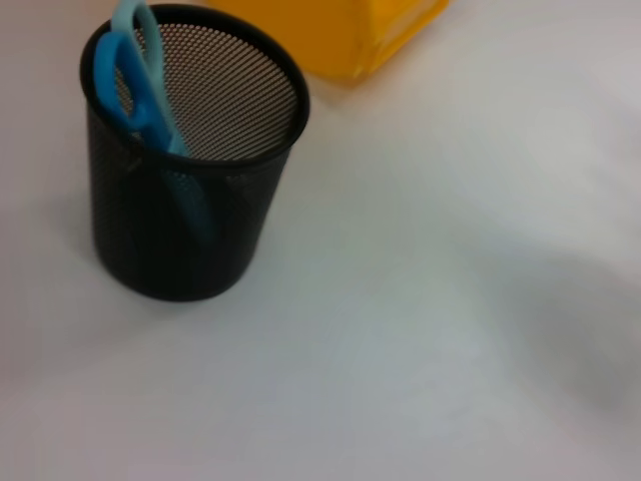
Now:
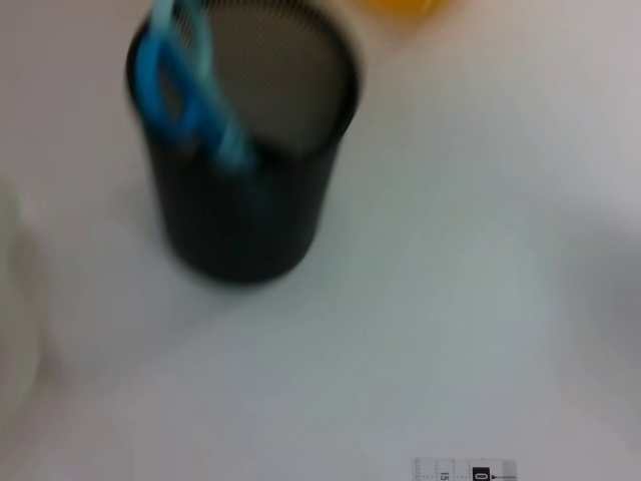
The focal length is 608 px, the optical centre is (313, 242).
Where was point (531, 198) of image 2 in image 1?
[469, 224]
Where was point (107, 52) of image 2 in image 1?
[58, 45]
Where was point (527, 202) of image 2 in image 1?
[465, 228]
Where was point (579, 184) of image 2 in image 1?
[512, 216]
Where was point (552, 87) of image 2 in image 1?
[488, 128]
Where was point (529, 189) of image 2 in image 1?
[467, 216]
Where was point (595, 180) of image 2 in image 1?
[526, 214]
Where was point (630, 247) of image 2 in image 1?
[558, 276]
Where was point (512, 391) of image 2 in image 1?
[450, 404]
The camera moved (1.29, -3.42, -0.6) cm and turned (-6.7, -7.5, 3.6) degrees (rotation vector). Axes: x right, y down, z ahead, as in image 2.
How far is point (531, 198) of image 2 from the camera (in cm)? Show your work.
In image 1: (469, 224)
Lens distortion: small
With the camera's turn undone = (469, 224) rotated by (6.7, 7.5, -3.6) degrees = (556, 137)
Shift in y = 137 - 198 = -61 px
Pixels from centre = 137 - 242 = -105 px
Depth = (focal length * move down - pixels from centre * move ahead) / shift = (608 * (-3.42) - (-105) * (-0.6)) / (-61) = (-2079.36 - 63) / (-61) = -2142.36 / (-61) = 35.1 cm
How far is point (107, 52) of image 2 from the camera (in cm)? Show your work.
In image 1: (58, 45)
Lens distortion: small
With the camera's turn undone = (58, 45) rotated by (6.7, 7.5, -3.6) degrees = (125, -11)
Shift in y = -11 - 52 = -63 px
Pixels from centre = -11 - 242 = -253 px
Depth = (focal length * move down - pixels from centre * move ahead) / shift = (608 * (-3.42) - (-253) * (-0.6)) / (-63) = (-2079.36 - 151.8) / (-63) = -2231.16 / (-63) = 35.4 cm
